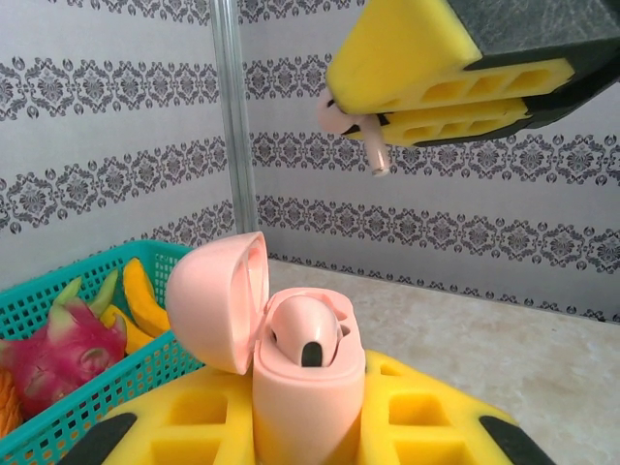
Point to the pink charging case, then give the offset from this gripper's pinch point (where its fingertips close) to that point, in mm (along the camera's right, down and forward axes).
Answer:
(308, 388), offset (0, -9, -32)

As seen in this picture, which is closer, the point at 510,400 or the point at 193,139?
the point at 510,400

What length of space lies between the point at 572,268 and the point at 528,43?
62.3 cm

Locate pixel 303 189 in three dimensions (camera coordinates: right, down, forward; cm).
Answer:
(0.0, -9.4, 77.3)

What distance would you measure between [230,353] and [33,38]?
57.4 centimetres

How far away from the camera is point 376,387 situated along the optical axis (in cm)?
7.5

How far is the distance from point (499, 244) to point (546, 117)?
0.551m

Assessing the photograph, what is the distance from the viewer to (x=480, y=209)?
620 mm

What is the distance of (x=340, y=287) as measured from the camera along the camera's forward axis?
648 mm

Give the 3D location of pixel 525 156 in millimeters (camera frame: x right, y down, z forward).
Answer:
(331, -118, 563)

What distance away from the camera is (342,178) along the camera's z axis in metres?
0.724

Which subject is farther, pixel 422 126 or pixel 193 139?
pixel 193 139

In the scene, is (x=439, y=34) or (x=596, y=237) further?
(x=596, y=237)

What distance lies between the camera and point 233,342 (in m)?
0.068

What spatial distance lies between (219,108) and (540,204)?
59.8 centimetres

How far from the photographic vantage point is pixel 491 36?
8.7 cm

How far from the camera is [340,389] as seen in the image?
62 millimetres

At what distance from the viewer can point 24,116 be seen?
0.467 m
